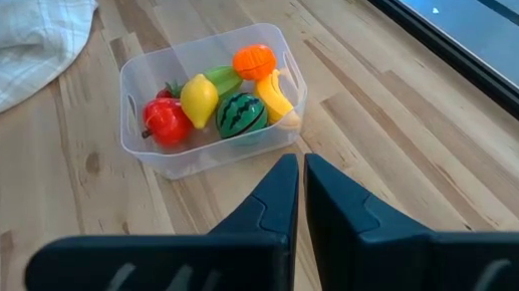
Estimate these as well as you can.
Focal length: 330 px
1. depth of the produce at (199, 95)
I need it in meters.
Approx. 0.371 m
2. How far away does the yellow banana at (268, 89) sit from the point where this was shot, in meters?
Approx. 0.395 m
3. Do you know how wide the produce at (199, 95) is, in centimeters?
Approx. 4.7 cm
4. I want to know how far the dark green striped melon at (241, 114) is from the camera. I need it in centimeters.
Approx. 36.5 cm
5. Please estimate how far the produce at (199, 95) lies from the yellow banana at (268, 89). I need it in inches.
Approx. 3.2 in
